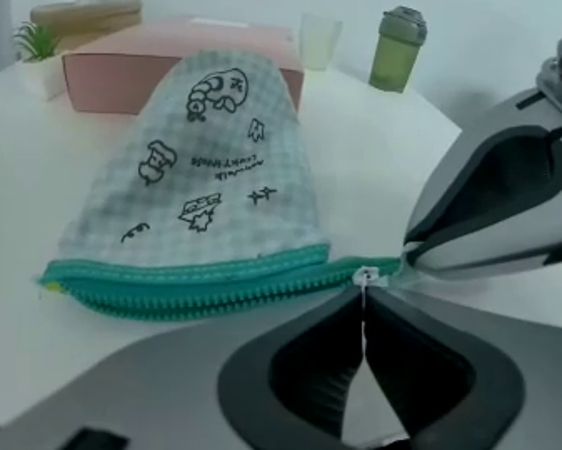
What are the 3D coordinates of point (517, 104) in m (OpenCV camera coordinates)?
(0.124, -0.061, 0.083)

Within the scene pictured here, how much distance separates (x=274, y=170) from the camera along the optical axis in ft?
0.521

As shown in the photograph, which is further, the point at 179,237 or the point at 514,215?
the point at 179,237

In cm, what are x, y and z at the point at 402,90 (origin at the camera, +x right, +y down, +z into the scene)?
(21.7, -24.8, 38.1)

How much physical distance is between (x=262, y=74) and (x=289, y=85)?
0.195 ft

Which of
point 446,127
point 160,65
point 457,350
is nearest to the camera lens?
point 457,350

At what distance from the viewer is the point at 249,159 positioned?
17.3 centimetres

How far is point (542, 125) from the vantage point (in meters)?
0.069

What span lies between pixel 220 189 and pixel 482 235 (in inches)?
5.54

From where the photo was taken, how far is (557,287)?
12.4 centimetres

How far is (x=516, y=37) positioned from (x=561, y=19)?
246mm

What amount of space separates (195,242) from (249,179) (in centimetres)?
5.1

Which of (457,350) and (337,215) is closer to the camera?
(457,350)

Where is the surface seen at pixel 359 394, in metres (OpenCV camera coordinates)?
(0.035, 0.092, 0.123)

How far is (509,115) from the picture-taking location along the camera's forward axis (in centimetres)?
8.6

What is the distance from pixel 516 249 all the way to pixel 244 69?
0.185 meters

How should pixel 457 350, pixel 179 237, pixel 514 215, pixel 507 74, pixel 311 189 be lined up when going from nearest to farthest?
pixel 457 350, pixel 514 215, pixel 179 237, pixel 311 189, pixel 507 74

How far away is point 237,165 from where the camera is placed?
0.558ft

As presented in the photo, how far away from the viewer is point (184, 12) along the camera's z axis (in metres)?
0.474

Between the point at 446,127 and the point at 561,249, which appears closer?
the point at 561,249

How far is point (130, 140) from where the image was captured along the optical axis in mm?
143

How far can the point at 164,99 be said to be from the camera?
155mm

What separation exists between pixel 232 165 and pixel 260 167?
0.020m
